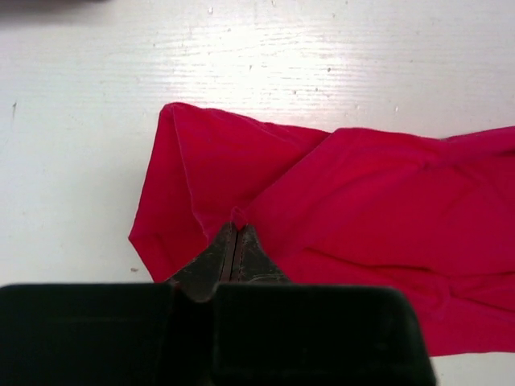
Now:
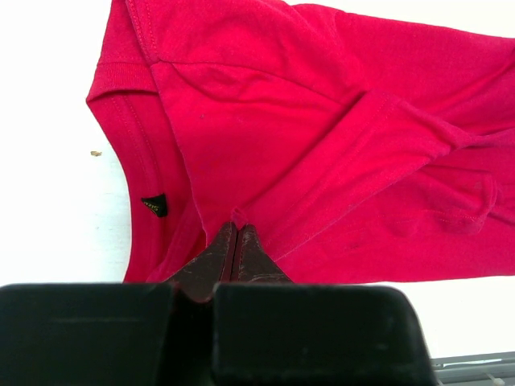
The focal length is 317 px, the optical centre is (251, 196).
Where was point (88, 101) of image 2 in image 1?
[129, 238]
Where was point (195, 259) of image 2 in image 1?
on the gripper
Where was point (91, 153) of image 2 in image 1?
[131, 269]
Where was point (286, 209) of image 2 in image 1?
hidden
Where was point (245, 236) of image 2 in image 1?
on the gripper
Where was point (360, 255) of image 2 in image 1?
hidden
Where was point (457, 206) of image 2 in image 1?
[418, 300]
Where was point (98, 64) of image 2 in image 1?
[136, 214]
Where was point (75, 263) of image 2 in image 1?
hidden
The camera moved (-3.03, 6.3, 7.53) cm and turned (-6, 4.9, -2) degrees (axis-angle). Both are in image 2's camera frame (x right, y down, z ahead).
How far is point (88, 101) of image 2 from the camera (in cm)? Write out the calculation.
In image 1: (129, 238)
Lens distortion: small
Corrected for the turn = (129, 238) rotated by (6, -4.9, 2) degrees = (97, 201)
Shift in y = 201 - 101 = 100 px
Pixels from centre = 201 - 196 = 5 px
Depth = (focal length * move down - pixels from centre * move ahead) / shift = (317 * 6.3 - 5 * 7.53) / 100 = (1997.1 - 37.65) / 100 = 1959.45 / 100 = 19.6 cm
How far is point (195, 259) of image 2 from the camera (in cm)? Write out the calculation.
In image 1: it moves with the camera, so can't triangulate
Depth by eye: about 9.9 cm
